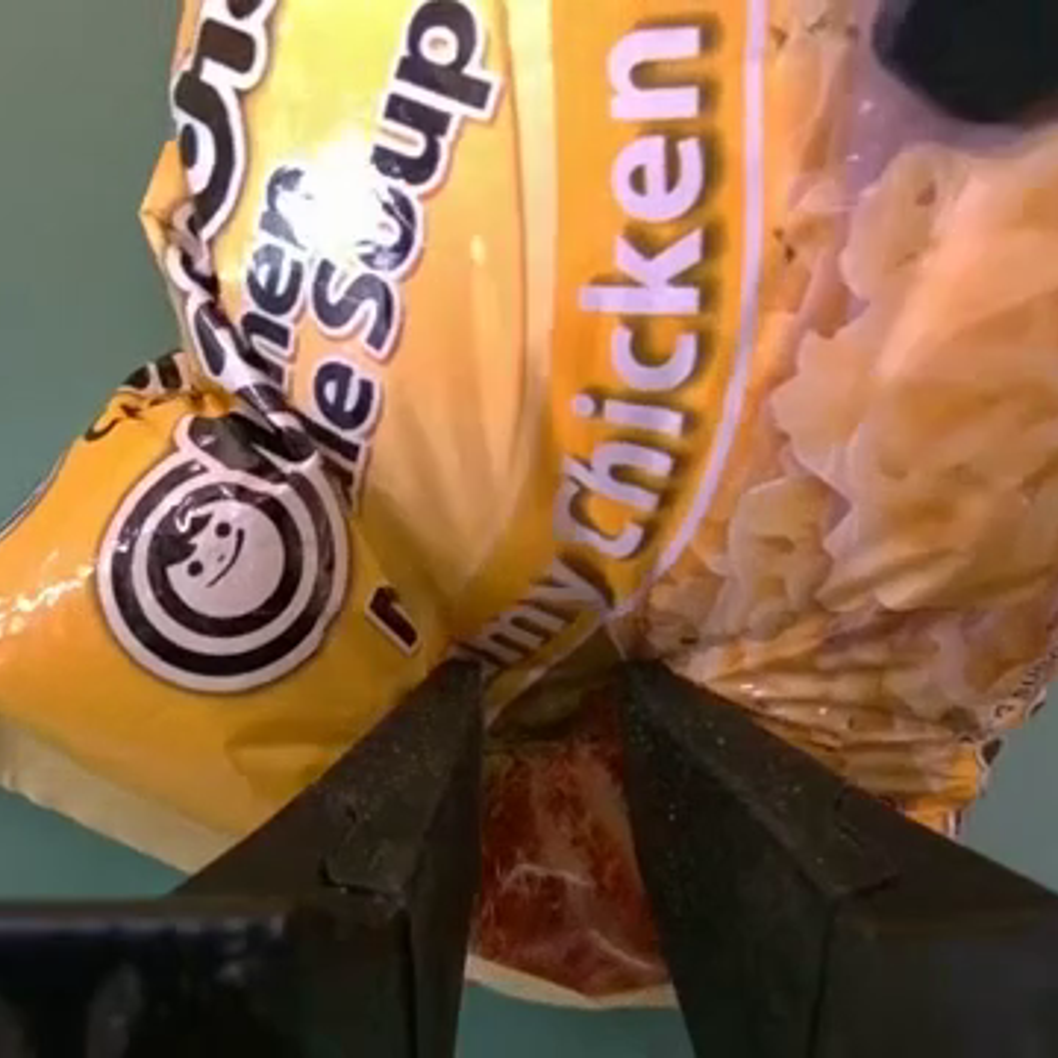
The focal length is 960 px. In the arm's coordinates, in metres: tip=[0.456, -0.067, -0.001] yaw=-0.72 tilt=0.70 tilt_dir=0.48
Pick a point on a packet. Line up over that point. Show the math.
Packet: pixel (724, 368)
Going straight down, the gripper lands at: (554, 704)
Error right in the picture ≈ 0.000 m
Error up in the picture ≈ 0.024 m
Picture right, in the arm's axes = (cos(yaw), sin(yaw)) = (cos(-0.72), sin(-0.72)) = (0.752, -0.659)
Picture up, in the arm's axes = (-sin(yaw), cos(yaw)) = (0.659, 0.752)
Move = error right * picture right + error up * picture up = 0.000 * (0.752, -0.659) + 0.024 * (0.659, 0.752) = (0.016, 0.018) m
Target = tip + move = (0.456, -0.067) + (0.016, 0.018) = (0.472, -0.049) m
Length of the move = sqrt(0.016^2 + 0.018^2) = 0.024 m
Lined up before moving (within 0.02 m)? 0.024 >= 0.02, so no
